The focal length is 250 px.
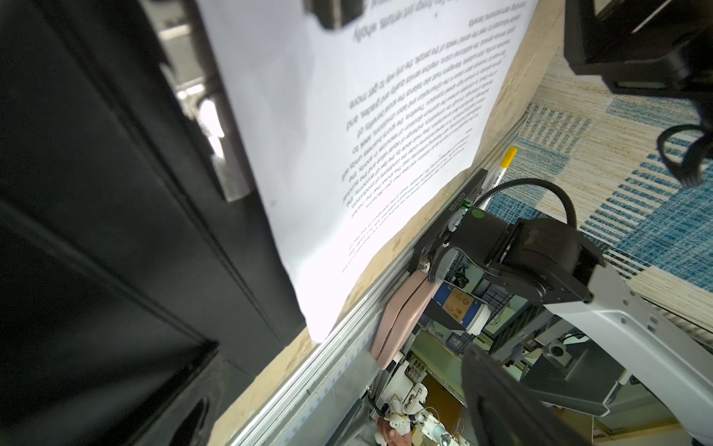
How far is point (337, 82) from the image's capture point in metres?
0.072

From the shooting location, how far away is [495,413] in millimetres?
78

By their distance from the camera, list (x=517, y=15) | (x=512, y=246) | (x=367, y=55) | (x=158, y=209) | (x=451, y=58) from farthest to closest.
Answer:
(x=512, y=246) → (x=517, y=15) → (x=451, y=58) → (x=367, y=55) → (x=158, y=209)

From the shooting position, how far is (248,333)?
0.104m

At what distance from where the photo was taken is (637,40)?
0.150 meters

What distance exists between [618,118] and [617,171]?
93 mm

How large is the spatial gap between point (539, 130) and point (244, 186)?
2.021 ft

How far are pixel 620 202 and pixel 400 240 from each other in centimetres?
54.3

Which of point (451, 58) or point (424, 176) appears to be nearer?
point (451, 58)

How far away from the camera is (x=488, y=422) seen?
8.0 cm

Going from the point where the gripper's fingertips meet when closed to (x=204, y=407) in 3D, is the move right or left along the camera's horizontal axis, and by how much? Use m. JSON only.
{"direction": "left", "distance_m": 0.047}

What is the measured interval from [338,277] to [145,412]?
0.092 m

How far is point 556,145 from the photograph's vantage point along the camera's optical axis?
492 millimetres

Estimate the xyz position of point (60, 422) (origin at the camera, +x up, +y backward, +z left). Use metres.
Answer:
(-0.047, -0.060, 0.069)

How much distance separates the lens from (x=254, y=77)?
0.054 metres

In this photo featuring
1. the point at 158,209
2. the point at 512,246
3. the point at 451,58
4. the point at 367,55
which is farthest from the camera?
the point at 512,246

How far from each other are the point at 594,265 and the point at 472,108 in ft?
0.765

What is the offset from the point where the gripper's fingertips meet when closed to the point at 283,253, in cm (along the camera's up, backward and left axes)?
(3.8, 0.1, 2.3)

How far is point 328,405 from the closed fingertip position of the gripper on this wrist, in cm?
26.9

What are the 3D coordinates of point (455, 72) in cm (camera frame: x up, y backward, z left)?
(6.9, -12.7, -5.6)

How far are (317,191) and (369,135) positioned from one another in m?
0.030

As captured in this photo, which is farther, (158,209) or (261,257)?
(261,257)

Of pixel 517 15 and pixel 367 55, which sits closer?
pixel 367 55

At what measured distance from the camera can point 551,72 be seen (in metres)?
0.444

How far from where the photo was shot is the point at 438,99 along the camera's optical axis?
0.128 metres

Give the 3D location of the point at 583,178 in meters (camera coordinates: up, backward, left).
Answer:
(0.071, -0.489, -0.468)

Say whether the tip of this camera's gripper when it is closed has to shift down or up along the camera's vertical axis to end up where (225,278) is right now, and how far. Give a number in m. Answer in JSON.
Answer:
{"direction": "up", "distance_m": 0.033}
